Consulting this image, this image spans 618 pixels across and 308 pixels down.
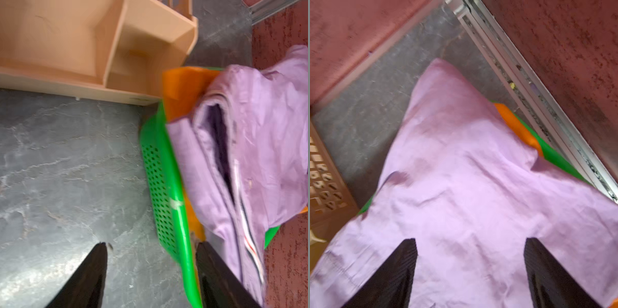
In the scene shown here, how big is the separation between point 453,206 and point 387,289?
12.4 centimetres

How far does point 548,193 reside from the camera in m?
0.171

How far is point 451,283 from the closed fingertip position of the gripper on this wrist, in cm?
14.6

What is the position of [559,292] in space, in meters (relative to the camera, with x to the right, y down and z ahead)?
(0.035, 0.047, 0.063)

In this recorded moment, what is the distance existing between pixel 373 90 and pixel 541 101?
337 millimetres

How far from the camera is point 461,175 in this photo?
0.579ft

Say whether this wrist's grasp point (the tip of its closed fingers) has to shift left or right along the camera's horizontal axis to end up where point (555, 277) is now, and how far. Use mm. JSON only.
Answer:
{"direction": "right", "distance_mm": 34}

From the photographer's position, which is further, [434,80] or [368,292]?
[434,80]

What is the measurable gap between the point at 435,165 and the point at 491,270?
0.127 m

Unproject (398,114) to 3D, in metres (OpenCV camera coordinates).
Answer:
(-0.128, -0.073, 0.342)

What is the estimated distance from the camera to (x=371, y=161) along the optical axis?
0.351 metres

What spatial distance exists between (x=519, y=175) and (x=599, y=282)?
11.5cm

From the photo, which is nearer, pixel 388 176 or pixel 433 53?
pixel 388 176

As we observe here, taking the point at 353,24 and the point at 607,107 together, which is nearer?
the point at 607,107

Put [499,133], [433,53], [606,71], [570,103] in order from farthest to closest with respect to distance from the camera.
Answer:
[433,53] > [570,103] > [606,71] > [499,133]

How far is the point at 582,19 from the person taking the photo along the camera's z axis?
0.544ft

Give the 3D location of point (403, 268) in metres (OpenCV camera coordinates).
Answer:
(-0.028, 0.049, 0.080)

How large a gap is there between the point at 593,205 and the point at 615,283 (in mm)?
64

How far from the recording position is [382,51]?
0.353 m

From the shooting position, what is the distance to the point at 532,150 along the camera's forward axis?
6.13 inches

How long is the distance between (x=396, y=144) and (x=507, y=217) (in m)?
0.145

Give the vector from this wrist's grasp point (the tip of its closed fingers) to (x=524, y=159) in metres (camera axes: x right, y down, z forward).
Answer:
(0.053, -0.045, 0.062)

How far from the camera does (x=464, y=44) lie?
1.048ft

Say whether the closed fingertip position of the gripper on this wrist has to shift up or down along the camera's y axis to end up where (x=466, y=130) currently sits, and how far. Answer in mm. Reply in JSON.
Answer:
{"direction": "up", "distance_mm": 70}

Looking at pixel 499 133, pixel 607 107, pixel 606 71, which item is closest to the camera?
pixel 499 133

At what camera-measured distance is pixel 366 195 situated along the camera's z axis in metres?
0.351

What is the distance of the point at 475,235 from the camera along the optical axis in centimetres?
19.5
